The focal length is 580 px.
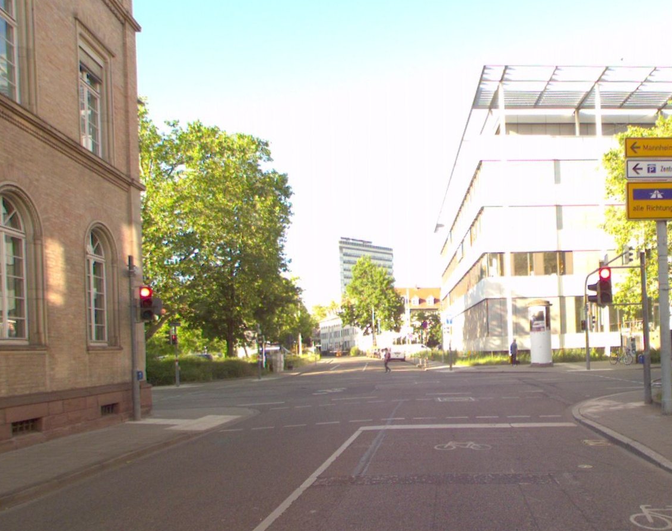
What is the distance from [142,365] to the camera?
16047 millimetres

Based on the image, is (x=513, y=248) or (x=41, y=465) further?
(x=513, y=248)

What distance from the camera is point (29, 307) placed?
12.1m

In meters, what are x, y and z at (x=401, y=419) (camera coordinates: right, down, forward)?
(1.47, 3.25, 12.04)

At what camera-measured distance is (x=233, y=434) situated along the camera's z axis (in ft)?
39.6

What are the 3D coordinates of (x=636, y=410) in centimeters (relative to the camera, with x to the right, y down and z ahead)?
(634, 295, 1088)

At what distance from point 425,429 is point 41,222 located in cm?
829

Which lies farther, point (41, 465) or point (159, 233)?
point (159, 233)

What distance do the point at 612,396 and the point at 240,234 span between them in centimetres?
2439

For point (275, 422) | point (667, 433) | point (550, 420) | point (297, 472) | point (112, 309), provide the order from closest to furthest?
1. point (297, 472)
2. point (667, 433)
3. point (550, 420)
4. point (275, 422)
5. point (112, 309)

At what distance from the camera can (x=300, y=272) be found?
67.5 metres

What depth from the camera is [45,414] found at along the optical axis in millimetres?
11728

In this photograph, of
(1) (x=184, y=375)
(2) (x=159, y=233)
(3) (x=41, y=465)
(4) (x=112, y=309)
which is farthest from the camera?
(1) (x=184, y=375)

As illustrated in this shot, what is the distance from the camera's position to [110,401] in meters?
14.2

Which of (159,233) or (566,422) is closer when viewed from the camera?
(566,422)

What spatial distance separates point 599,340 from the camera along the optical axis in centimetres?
4392

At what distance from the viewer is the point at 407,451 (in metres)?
8.31

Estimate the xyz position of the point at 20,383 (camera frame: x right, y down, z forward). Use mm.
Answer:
(-5347, 2123, 11316)

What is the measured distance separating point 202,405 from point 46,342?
7942 millimetres

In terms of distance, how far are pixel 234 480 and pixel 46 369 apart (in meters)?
6.19

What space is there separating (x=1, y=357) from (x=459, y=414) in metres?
8.58

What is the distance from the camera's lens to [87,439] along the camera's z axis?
462 inches

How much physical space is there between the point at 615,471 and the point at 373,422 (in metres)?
6.23
